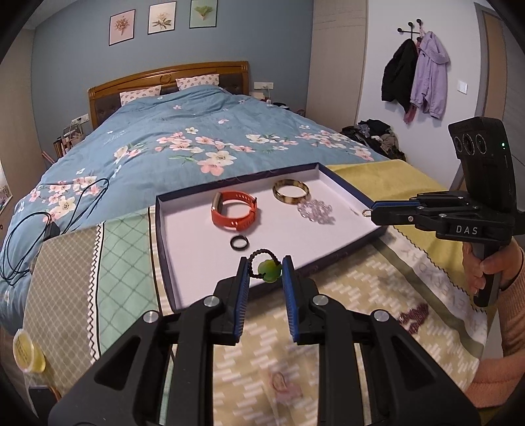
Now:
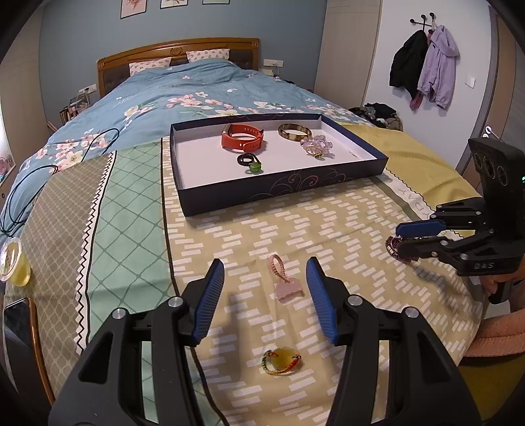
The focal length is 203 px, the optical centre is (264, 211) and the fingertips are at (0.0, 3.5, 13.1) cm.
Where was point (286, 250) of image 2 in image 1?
[286, 356]
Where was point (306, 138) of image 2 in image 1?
[303, 199]
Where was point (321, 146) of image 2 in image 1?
[320, 212]
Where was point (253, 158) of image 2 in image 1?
[247, 240]
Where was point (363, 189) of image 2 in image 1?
[366, 262]
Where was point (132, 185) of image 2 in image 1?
[124, 276]
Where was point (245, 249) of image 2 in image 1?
[246, 359]
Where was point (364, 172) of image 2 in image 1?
[367, 241]
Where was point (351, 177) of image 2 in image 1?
[353, 250]
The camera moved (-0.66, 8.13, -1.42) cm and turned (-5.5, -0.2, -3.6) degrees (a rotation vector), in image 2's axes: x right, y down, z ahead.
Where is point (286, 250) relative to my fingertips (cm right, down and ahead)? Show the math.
Match in image 1: (286, 356)
Lens distortion: too large to triangulate
Estimated depth ~ 17.1 cm
Right of the camera = (x - centre x) * depth / focal length = (286 - 264) * 17.1 / 203 = 1.9 cm
Down from the camera = (y - centre y) * depth / focal length = (250 - 211) * 17.1 / 203 = 3.3 cm
From the fingertips = (right, down, depth) - fingertips = (1.9, 3.3, 17.1) - (0.0, 3.5, 13.1) = (1.9, -0.2, 4.0) cm
Is that point where the fingertips would close? no
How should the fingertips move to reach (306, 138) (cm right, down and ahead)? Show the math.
Match in image 1: (303, 199)
Lens distortion: too large to triangulate
Estimated depth ~ 32.9 cm
Right of the camera ~ 7.2 cm
Down from the camera ~ -12.7 cm
From the fingertips = (right, down, depth) - fingertips = (7.2, -12.7, 32.9) - (0.0, 3.5, 13.1) = (7.2, -16.2, 19.8) cm
Is that point where the fingertips would close? no
